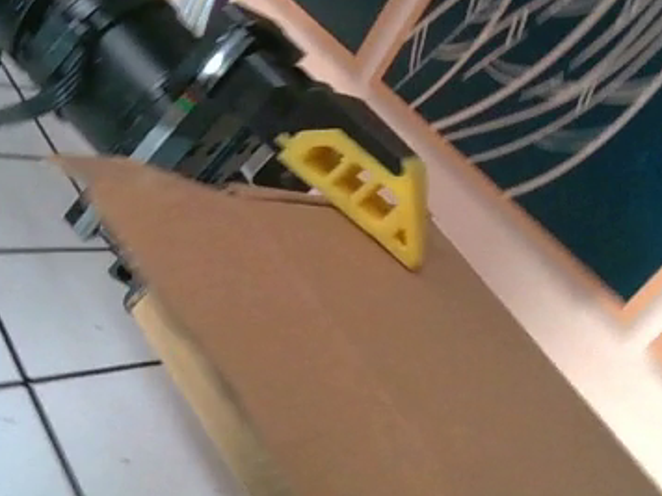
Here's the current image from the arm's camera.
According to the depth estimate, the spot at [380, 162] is 23.3 centimeters from the camera.
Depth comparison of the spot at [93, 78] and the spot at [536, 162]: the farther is the spot at [536, 162].
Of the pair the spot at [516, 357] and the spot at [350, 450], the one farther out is the spot at [516, 357].
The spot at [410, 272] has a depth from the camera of 24.3 centimeters.
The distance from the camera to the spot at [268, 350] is 15.5 centimeters.
